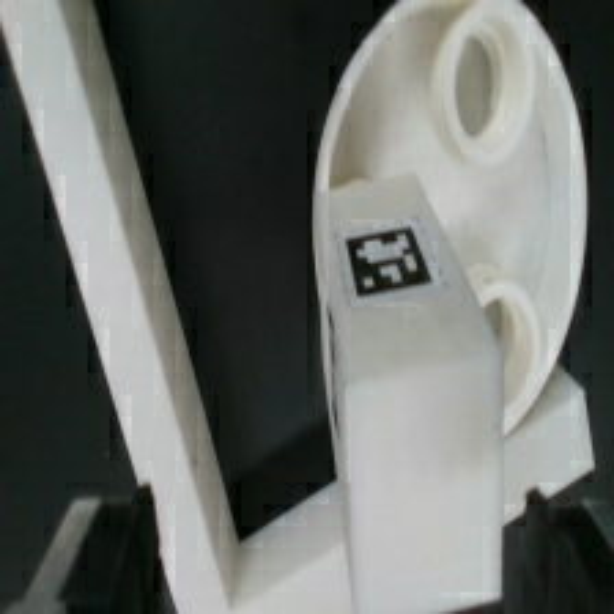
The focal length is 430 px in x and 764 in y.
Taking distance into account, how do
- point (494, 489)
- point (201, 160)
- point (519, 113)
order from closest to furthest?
point (494, 489), point (519, 113), point (201, 160)

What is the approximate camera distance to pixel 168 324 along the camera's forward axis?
180 mm

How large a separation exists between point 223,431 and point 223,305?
34 millimetres

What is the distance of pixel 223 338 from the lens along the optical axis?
19.5 centimetres

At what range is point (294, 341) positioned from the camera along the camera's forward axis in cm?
19.7

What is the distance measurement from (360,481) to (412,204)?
61 millimetres

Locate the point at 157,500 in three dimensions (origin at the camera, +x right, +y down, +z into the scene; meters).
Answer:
(-0.061, 0.044, 0.172)

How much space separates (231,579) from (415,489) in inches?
4.64

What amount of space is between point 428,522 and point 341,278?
0.136 ft

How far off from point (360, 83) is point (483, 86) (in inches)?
1.98

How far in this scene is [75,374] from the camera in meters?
0.20

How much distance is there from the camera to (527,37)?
0.15 meters

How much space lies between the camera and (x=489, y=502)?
0.326ft

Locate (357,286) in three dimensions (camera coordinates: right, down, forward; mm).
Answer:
(12, -2, 115)

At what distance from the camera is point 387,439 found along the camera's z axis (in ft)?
0.31

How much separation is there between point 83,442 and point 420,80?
17.3 cm

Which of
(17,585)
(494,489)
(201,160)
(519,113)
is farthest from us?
(17,585)

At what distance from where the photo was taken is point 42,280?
18.9 centimetres

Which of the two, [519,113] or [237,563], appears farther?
[237,563]

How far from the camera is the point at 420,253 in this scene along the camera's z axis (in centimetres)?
12.1

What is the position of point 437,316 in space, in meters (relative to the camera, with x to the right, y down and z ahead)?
(0.030, 0.002, 0.104)

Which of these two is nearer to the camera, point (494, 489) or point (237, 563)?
point (494, 489)

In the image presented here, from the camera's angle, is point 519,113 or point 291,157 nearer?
point 519,113
